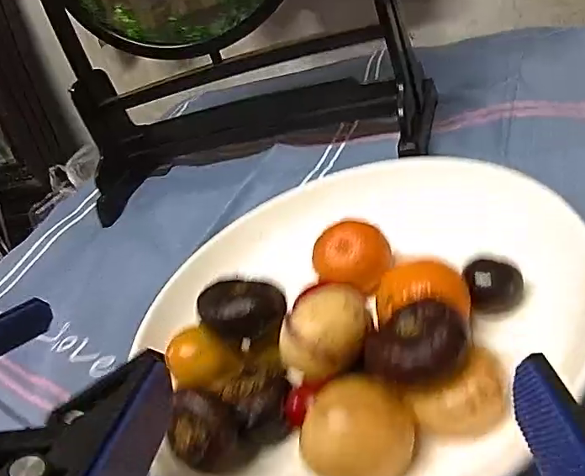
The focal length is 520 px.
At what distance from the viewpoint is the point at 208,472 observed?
21.6 cm

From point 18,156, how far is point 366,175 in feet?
4.906

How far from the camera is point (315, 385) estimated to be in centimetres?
21.2

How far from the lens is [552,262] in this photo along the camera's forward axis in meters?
0.237

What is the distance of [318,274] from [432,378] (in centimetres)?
11.8

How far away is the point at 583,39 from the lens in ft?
1.415

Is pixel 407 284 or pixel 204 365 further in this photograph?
pixel 204 365

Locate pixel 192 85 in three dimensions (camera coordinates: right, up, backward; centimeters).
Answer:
(-10.0, 14.8, -48.4)

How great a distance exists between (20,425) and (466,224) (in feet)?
1.077

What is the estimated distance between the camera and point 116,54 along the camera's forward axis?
138.3 cm

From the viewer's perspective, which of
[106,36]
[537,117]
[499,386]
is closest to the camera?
[499,386]

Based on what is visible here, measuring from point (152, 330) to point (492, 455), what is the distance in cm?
20.5

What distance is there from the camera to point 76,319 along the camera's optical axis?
0.393 metres

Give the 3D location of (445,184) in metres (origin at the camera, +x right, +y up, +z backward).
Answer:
(0.096, 0.034, -0.315)

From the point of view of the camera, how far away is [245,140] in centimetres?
50.4

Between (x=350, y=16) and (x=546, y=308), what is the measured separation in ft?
3.197

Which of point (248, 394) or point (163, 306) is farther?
point (163, 306)

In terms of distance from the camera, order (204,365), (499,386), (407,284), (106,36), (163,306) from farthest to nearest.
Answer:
(106,36) → (163,306) → (204,365) → (407,284) → (499,386)

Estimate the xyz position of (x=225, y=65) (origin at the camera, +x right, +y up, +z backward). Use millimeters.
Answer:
(-65, 160, -463)

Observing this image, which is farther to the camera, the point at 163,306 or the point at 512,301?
the point at 163,306

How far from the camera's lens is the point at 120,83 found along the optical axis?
1446 millimetres

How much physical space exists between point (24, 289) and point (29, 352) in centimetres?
10.7

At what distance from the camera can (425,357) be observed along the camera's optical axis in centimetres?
18.3
